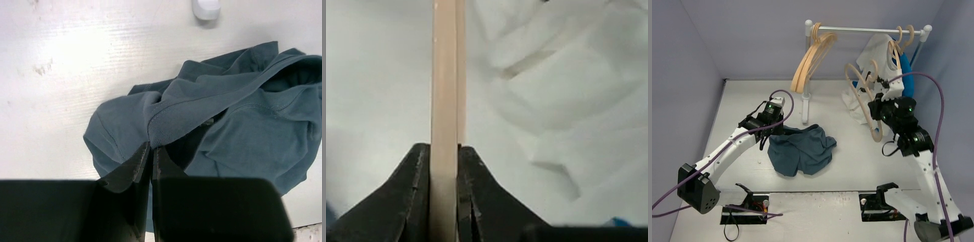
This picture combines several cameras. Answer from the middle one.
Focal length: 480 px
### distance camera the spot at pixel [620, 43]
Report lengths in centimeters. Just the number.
44.2

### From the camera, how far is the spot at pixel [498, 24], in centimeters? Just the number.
51.3

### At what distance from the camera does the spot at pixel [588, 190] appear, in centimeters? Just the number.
39.8

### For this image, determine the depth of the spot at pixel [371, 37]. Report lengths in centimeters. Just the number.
53.2

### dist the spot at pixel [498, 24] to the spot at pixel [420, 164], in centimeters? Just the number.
40.8

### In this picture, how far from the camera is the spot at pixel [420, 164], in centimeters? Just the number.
12.3

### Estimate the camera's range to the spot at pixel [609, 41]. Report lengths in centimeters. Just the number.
43.9

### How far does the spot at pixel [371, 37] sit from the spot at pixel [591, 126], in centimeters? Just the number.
26.7

